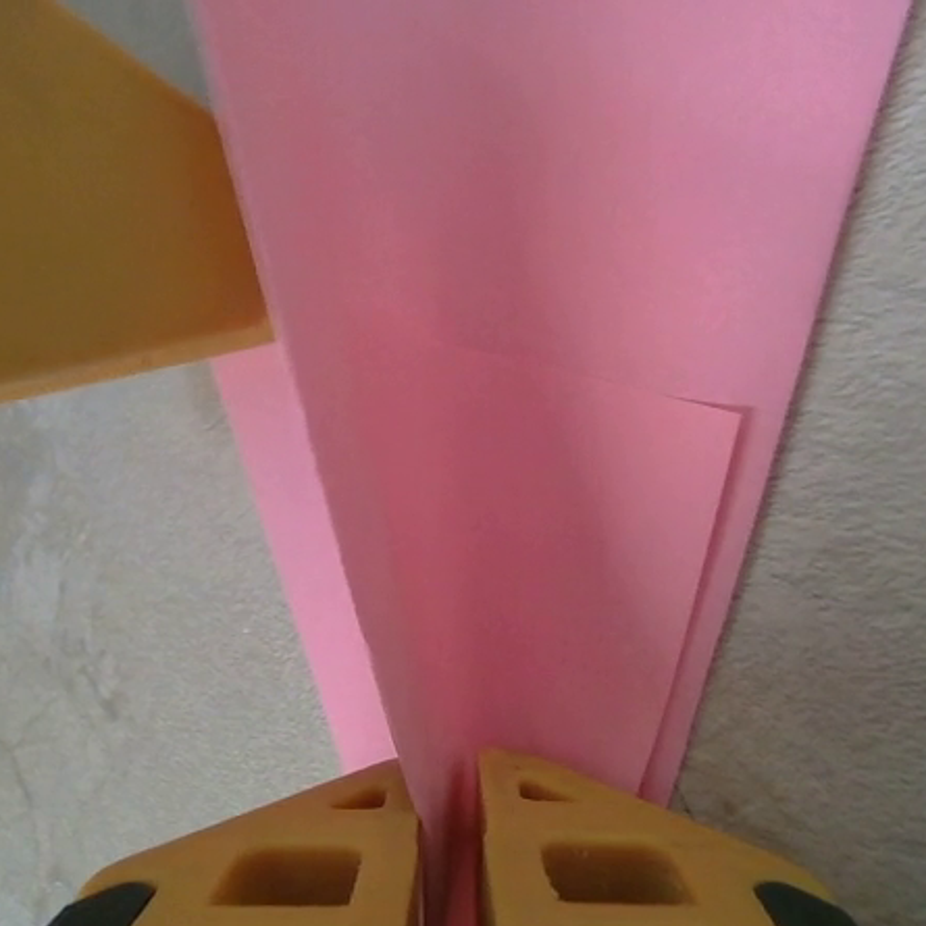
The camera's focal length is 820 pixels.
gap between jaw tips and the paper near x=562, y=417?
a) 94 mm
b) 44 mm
b
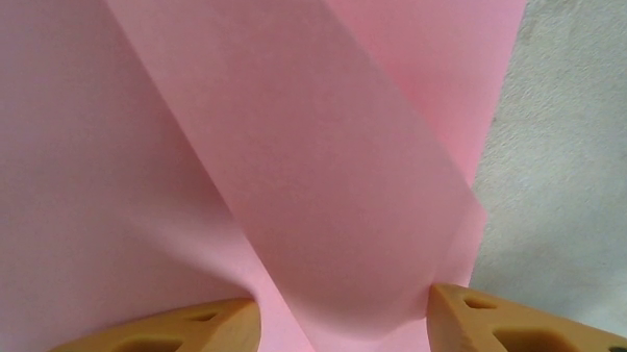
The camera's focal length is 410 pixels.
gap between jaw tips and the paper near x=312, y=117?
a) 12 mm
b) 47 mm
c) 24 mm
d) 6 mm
b
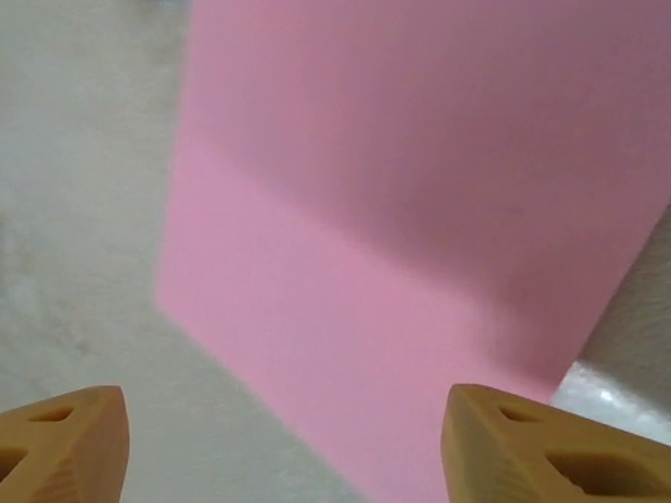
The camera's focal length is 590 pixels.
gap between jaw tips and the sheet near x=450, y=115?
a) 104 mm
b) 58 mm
b
